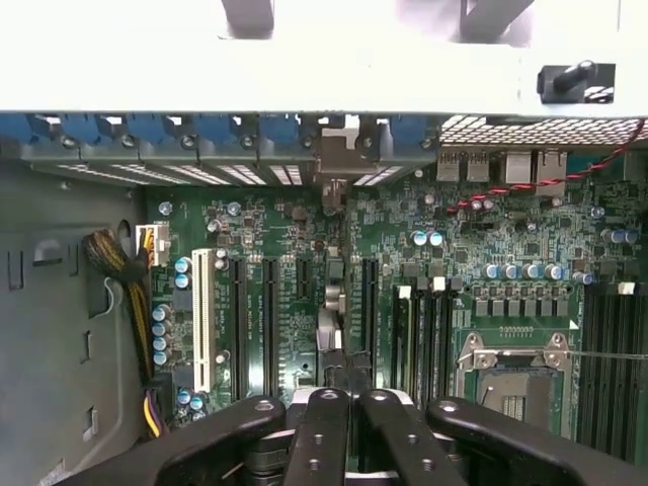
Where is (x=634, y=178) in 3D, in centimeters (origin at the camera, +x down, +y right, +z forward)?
(-4.0, 17.9, 22.6)

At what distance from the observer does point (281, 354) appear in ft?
0.821

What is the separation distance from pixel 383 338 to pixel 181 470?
0.183 m

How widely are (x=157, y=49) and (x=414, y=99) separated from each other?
0.203 ft

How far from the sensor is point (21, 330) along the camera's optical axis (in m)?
0.147

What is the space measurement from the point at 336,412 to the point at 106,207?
6.70 inches

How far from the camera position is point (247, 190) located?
244 mm

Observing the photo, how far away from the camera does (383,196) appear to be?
0.809 feet

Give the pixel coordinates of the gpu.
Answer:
(330, 314)

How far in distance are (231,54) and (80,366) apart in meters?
0.164

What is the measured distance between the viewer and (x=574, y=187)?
250mm

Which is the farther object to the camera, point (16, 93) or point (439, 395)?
point (439, 395)

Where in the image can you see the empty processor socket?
(515, 377)

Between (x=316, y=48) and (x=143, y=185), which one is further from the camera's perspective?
(x=143, y=185)

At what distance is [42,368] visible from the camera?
15.8cm

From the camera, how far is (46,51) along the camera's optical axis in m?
0.092

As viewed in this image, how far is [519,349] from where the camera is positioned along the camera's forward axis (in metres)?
0.254

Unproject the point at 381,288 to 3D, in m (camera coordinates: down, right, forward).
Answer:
(0.025, 0.036, 0.249)

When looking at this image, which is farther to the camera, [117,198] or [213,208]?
[213,208]
